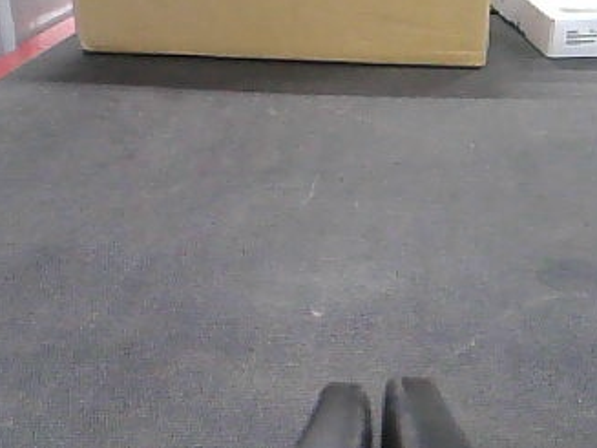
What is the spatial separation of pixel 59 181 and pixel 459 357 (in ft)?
1.201

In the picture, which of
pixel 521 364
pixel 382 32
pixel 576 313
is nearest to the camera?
pixel 521 364

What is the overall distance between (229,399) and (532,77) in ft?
2.099

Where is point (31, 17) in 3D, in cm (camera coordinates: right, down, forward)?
(-32.3, -25.3, 114.4)

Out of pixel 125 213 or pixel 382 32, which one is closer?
pixel 125 213

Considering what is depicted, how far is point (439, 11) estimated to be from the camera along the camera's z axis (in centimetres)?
96.5

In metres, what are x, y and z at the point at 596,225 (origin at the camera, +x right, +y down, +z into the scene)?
(0.202, 0.001, 0.599)

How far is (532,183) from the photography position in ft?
2.199

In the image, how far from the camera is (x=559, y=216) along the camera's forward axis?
0.614 m

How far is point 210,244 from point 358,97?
0.349 meters

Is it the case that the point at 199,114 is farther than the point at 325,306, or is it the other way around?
the point at 199,114

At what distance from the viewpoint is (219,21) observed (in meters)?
1.009

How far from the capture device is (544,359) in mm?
451

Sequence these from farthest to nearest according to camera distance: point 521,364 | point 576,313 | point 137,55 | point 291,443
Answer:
point 137,55 > point 576,313 > point 521,364 > point 291,443

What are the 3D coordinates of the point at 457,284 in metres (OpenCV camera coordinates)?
(0.093, 0.036, 0.526)

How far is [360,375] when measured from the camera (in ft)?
1.453

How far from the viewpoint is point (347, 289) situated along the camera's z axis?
0.525 metres

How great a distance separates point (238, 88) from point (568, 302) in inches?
20.01

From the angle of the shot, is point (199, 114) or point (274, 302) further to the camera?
point (199, 114)

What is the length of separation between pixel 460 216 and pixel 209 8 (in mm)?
497

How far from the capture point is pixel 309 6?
98.5 cm

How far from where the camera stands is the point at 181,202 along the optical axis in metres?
0.654

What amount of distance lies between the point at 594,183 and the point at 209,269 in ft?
1.001
